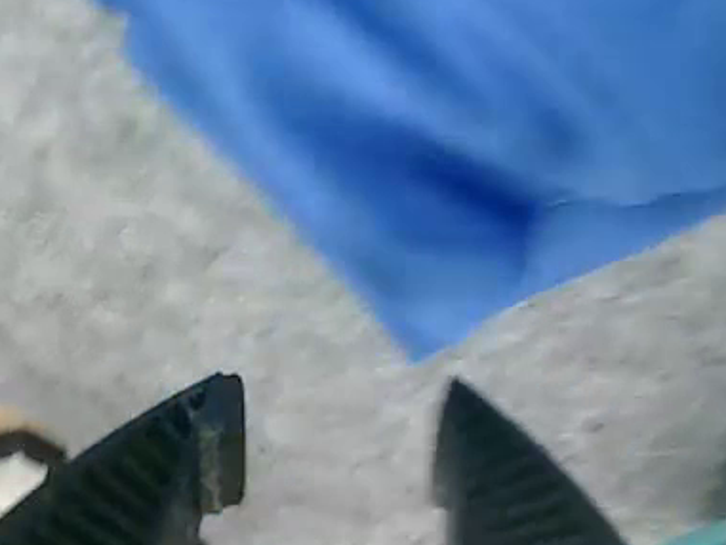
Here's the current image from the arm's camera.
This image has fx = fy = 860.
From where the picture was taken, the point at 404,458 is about 22.3 centimetres away.
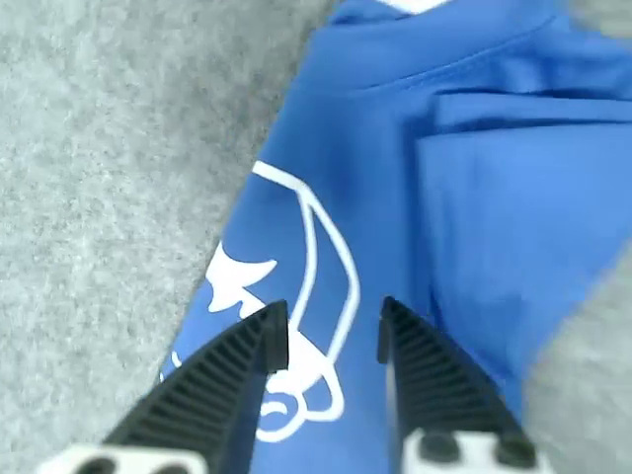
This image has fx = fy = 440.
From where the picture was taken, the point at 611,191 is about 15.4 centimetres away.
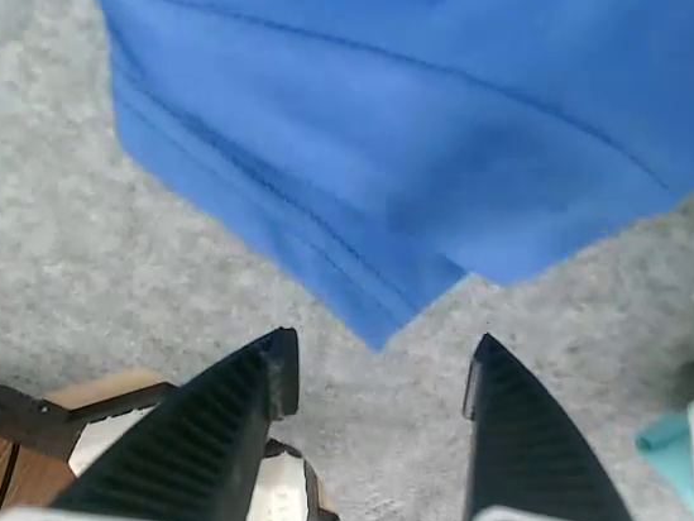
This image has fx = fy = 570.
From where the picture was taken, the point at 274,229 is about 16.4 centimetres away.
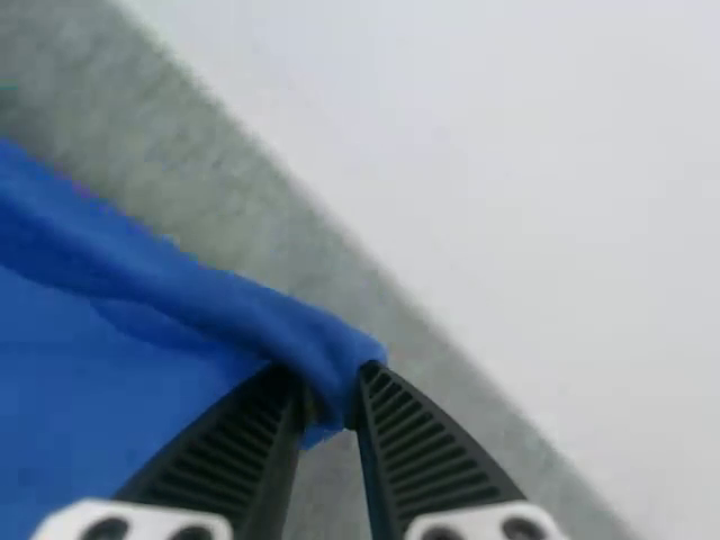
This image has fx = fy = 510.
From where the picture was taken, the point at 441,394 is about 33.3 centimetres away.
